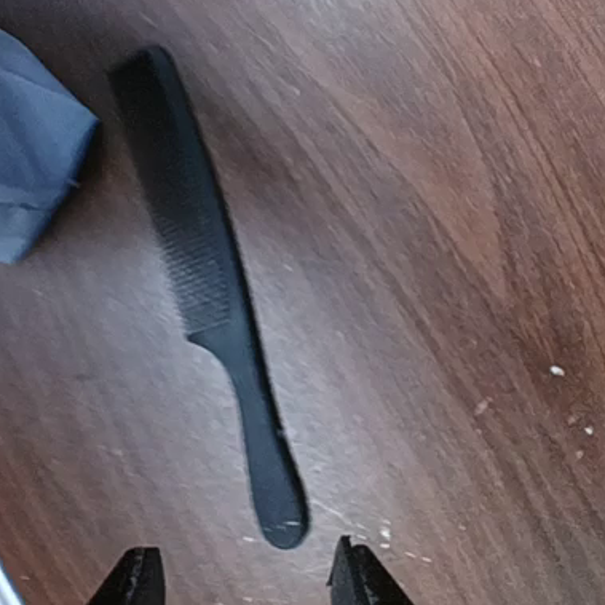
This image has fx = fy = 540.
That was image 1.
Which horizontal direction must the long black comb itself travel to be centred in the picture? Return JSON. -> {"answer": "right"}
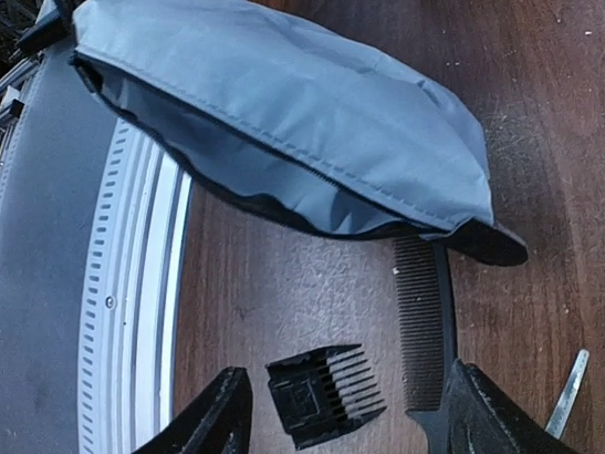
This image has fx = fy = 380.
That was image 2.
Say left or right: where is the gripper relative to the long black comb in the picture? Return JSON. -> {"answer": "left"}
